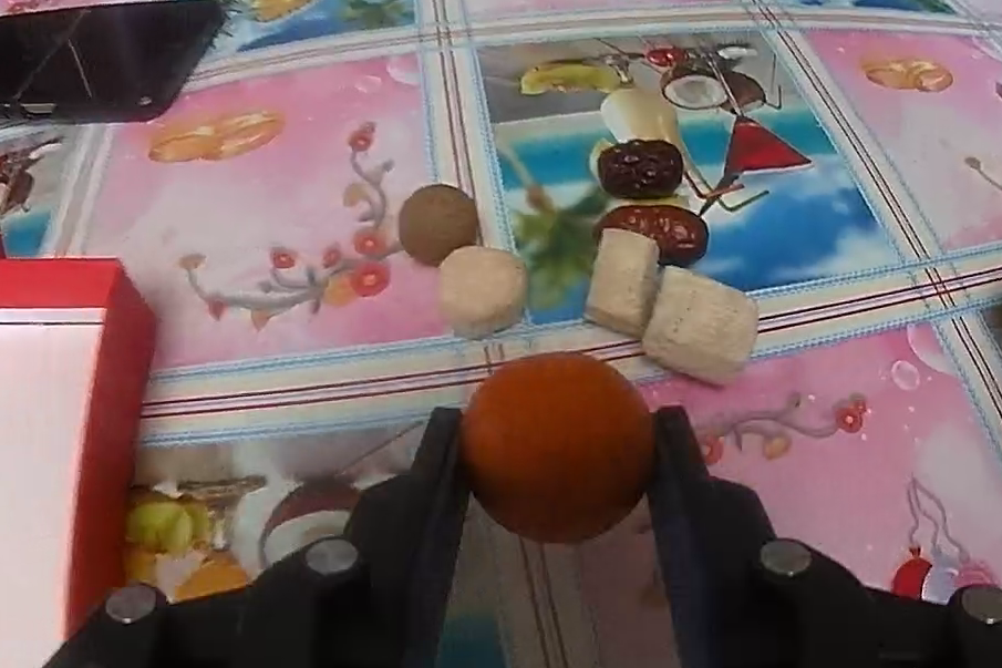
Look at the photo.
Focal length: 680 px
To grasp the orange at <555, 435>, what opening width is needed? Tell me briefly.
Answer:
About 32 millimetres, judging by the image.
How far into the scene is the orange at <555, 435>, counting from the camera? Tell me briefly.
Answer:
Depth: 106 millimetres.
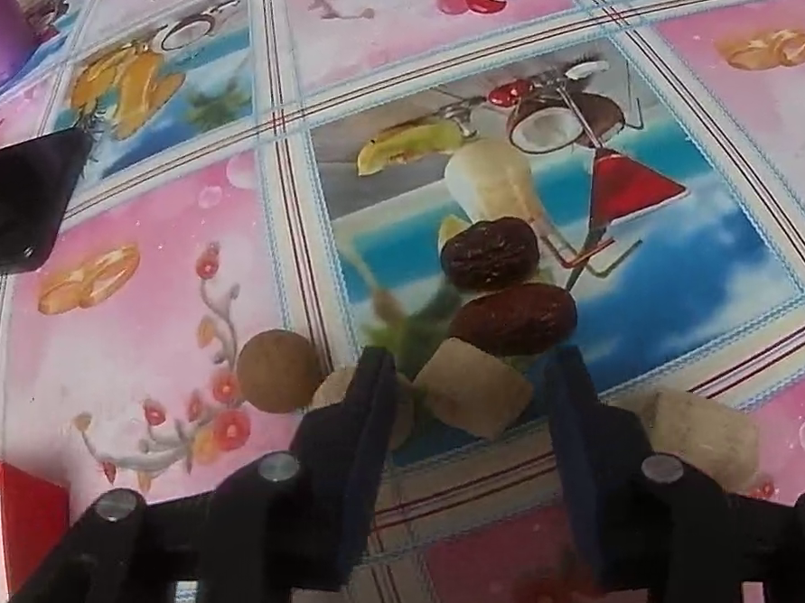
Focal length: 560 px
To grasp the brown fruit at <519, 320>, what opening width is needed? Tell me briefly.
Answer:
About 17 millimetres, judging by the image.
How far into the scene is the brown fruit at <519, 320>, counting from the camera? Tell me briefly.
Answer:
Depth: 136 millimetres.
